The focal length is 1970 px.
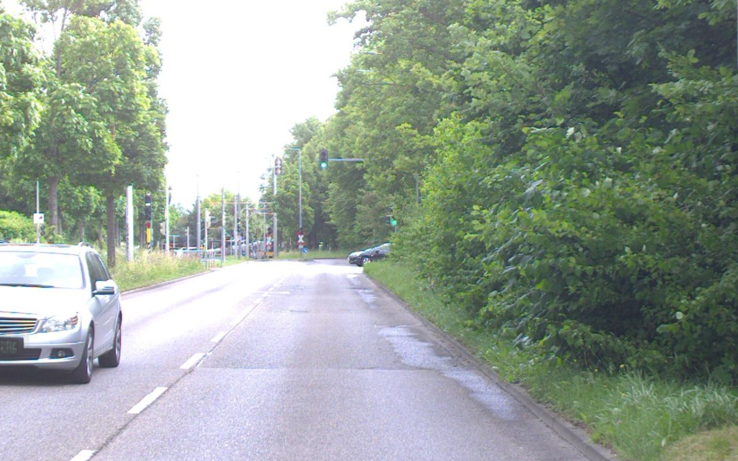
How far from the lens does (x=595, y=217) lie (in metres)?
16.8

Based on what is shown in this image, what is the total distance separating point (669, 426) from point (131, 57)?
37.0 meters

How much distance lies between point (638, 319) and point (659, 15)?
13.1ft

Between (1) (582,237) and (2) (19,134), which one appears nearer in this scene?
(1) (582,237)

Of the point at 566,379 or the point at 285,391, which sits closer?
the point at 566,379

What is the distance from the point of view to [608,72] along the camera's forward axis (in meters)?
23.0

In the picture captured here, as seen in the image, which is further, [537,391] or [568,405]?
[537,391]

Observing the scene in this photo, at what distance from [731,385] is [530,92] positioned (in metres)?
6.72

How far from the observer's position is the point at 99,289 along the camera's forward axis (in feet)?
70.7

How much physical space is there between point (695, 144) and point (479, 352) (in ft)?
30.0

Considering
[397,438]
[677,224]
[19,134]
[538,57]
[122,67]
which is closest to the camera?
[397,438]

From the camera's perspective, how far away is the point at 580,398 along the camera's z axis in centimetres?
1639

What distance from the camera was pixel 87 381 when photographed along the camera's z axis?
20491 millimetres

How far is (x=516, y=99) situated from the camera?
22.7 meters

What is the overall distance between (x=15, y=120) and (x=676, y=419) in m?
22.8

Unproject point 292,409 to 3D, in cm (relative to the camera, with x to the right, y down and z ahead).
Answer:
(-70, 161, 1786)

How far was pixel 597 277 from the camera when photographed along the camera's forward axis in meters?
16.5

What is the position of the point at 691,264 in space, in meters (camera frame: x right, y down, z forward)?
(2.66, 0.28, 16.29)

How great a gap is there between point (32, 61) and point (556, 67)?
1501 centimetres

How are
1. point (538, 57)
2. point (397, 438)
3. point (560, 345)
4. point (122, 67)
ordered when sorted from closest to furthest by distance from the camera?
point (397, 438) < point (560, 345) < point (538, 57) < point (122, 67)

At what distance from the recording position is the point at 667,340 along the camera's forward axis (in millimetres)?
17557

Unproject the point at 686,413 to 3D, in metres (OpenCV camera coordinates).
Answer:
(2.23, 1.28, 13.84)

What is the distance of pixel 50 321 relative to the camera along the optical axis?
20.5 metres
